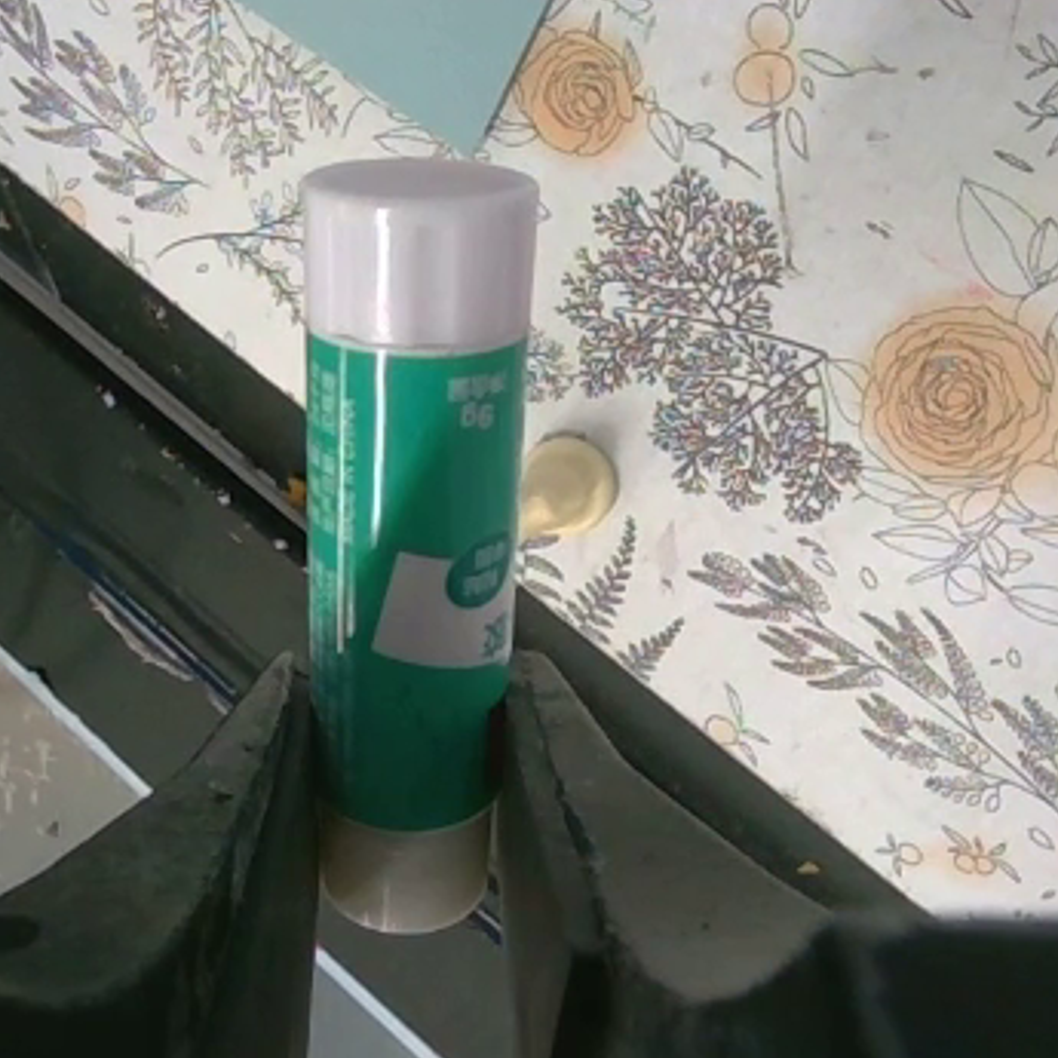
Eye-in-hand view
Estimate depth: the green glue stick.
Approximately 10.8 cm.

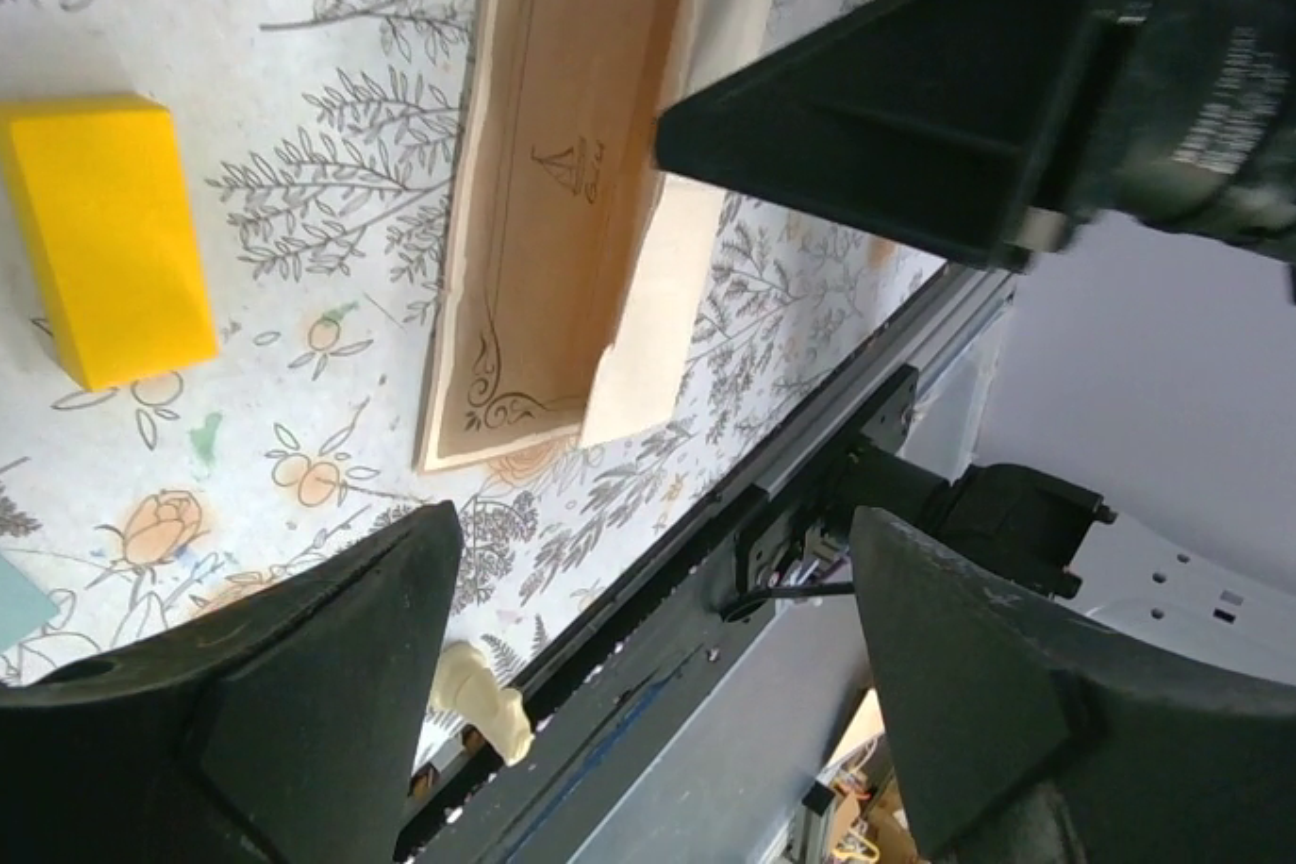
Estimate depth: the small yellow rectangular block.
Approximately 14.3 cm.

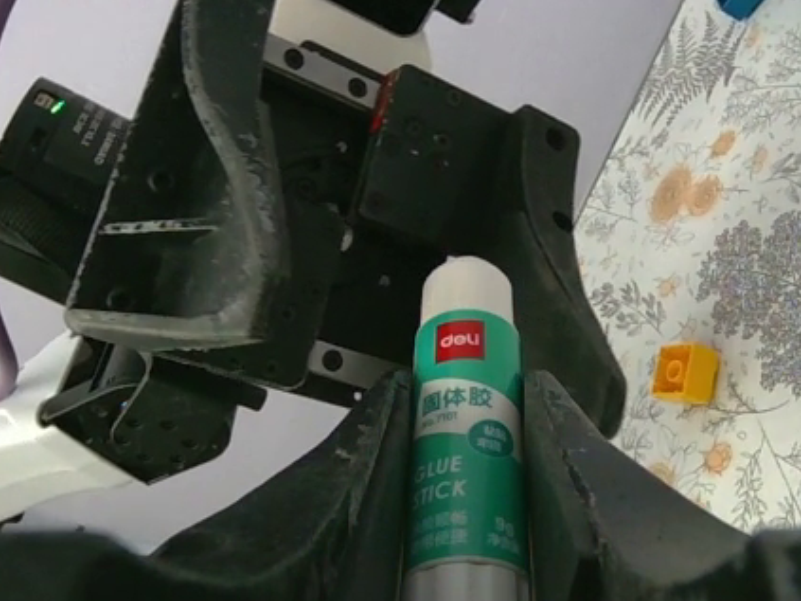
Estimate depth: the yellow block.
Approximately 48.0 cm.

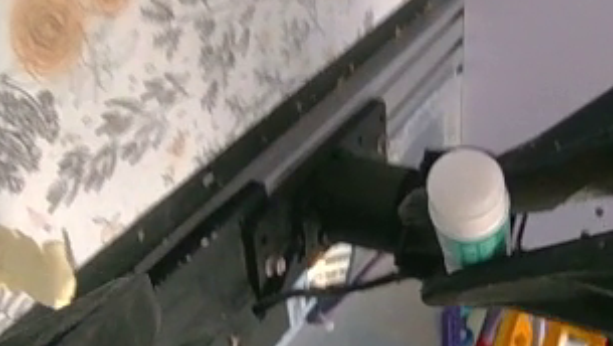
Estimate depth: the glue stick.
Approximately 20.0 cm.

